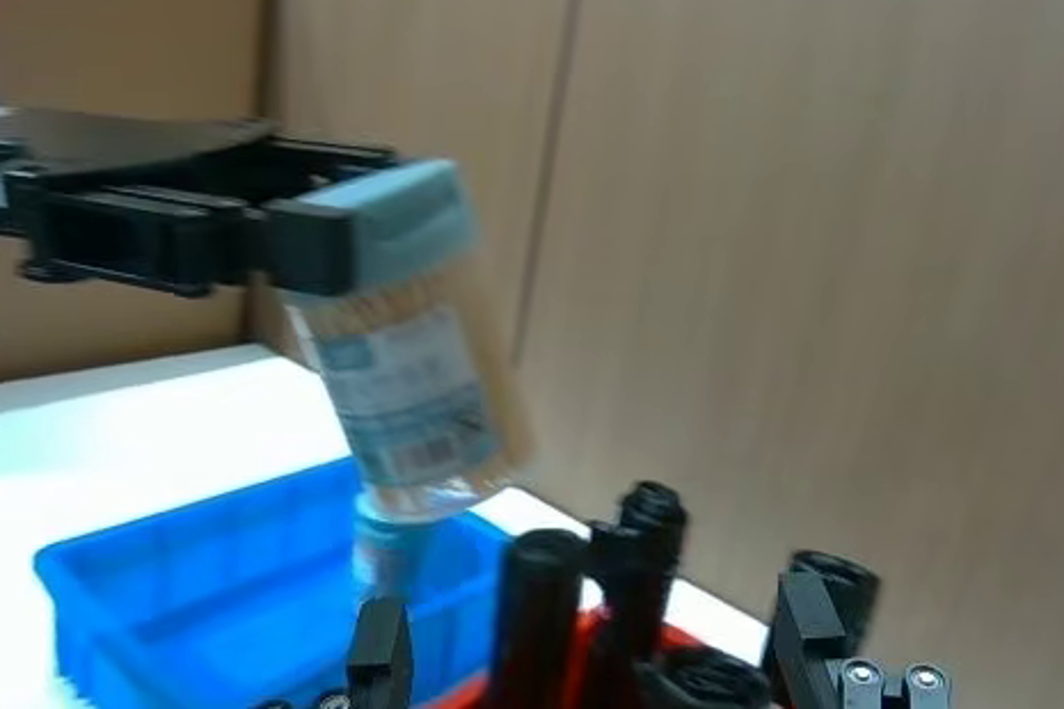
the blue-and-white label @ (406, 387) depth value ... 21 centimetres.
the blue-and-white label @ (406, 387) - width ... 3 centimetres.
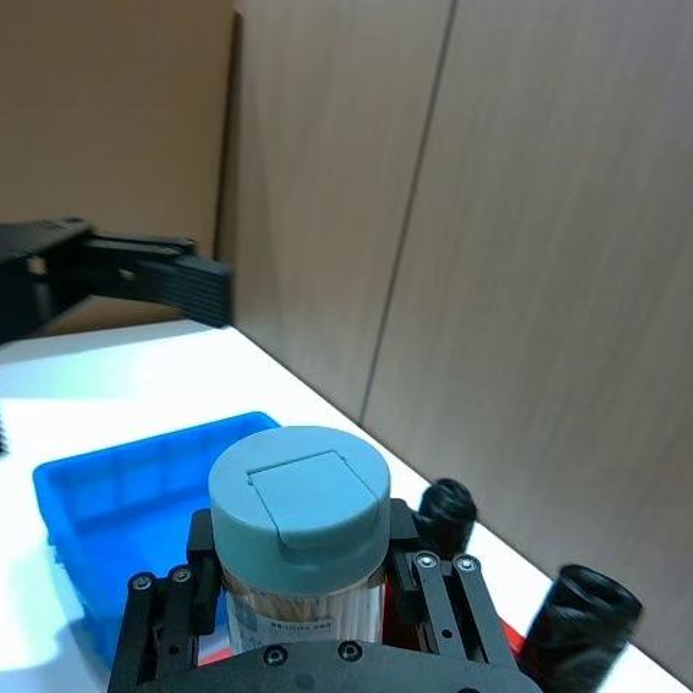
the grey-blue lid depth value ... 13 centimetres.
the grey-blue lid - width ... 4 centimetres.
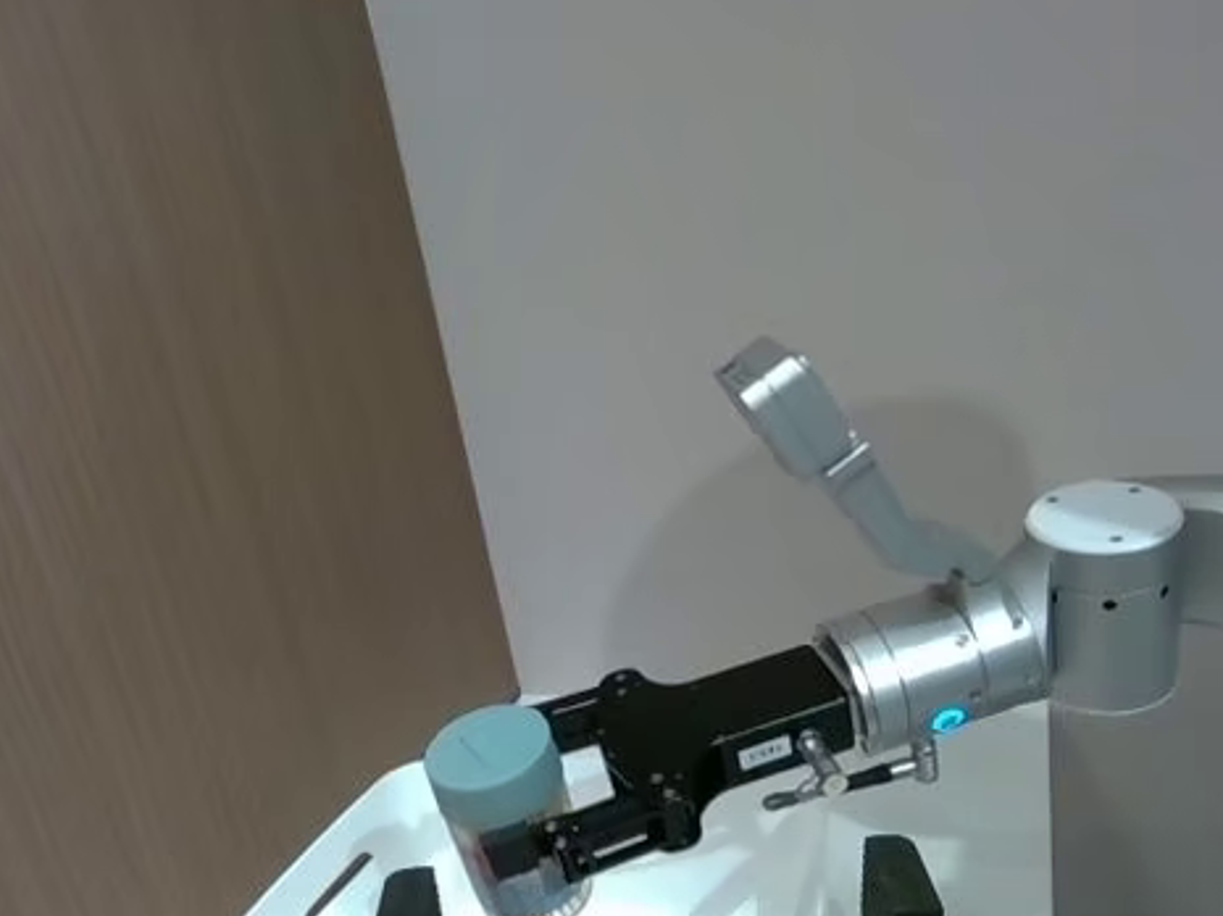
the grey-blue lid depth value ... 39 centimetres.
